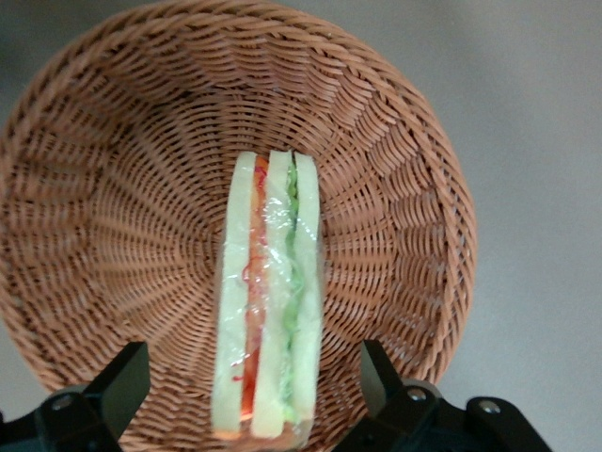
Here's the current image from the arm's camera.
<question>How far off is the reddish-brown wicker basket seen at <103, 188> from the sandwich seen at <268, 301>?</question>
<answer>About 16.3 cm.</answer>
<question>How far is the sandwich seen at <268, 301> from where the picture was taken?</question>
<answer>About 16.7 cm.</answer>
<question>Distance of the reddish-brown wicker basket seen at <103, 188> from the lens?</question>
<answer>About 25.4 cm.</answer>
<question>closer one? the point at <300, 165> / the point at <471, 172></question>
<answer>The point at <300, 165>.</answer>
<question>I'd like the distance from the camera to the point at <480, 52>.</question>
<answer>About 23.9 cm.</answer>
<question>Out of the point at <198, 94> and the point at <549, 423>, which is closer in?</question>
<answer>The point at <198, 94>.</answer>
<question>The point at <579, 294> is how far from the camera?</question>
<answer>About 26.4 cm.</answer>
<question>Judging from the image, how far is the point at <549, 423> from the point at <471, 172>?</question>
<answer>About 20.6 cm.</answer>
